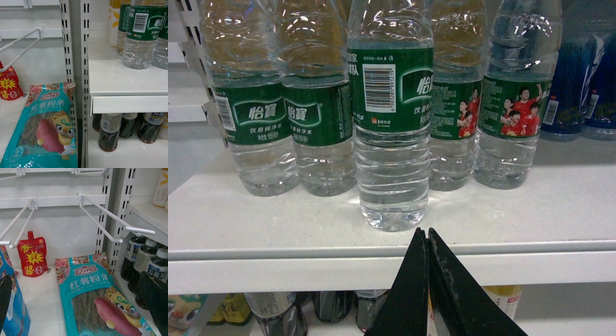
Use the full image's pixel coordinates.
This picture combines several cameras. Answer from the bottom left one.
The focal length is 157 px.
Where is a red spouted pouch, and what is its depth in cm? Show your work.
Position in the image: (33, 258)
Edge pixels: (19, 256), (46, 251)
Apparent span = sqrt((46 - 19)^2 + (256 - 251)^2) = 27 px
Actual span: about 9.2 cm
Depth = focal length * actual span / apparent span = 157 * 9.2 / 27 = 53.5 cm
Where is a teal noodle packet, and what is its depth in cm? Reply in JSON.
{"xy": [98, 301], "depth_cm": 41.0}
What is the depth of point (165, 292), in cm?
7.8
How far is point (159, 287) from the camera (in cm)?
8.2
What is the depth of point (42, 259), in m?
0.556
